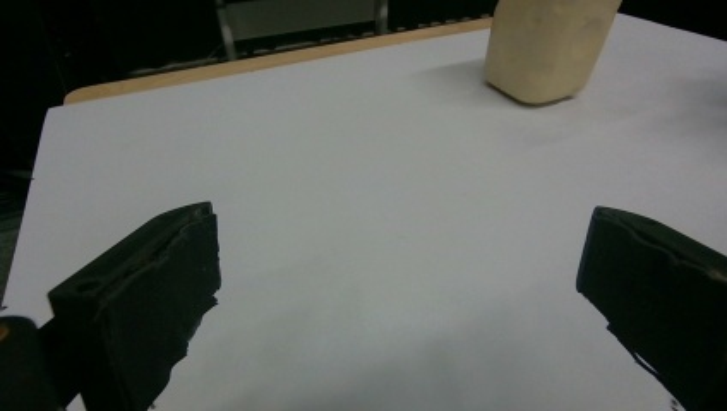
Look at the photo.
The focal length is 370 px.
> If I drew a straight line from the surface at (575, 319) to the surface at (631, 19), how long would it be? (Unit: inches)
The distance is about 23.9 in.
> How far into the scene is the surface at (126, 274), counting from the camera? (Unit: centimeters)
Its depth is about 6.2 cm.
